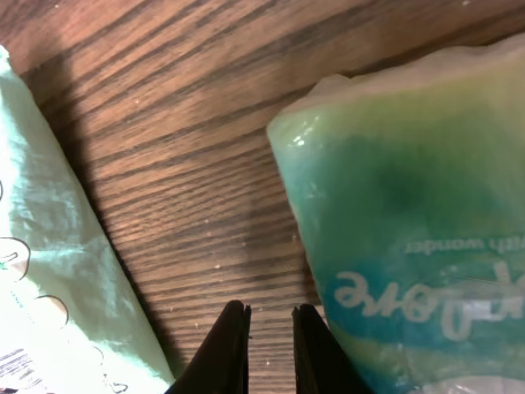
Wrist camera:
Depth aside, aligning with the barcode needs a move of 0.094 metres left and 0.040 metres down.
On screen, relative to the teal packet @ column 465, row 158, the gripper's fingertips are lower.
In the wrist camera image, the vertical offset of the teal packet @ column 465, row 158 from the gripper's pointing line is 0.053 metres up.
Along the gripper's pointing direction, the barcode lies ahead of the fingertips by 0.019 metres.
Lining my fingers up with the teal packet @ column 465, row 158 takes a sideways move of 0.026 metres right.
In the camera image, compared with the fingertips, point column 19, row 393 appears lower.
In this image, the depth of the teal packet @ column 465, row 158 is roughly 0.052 metres.
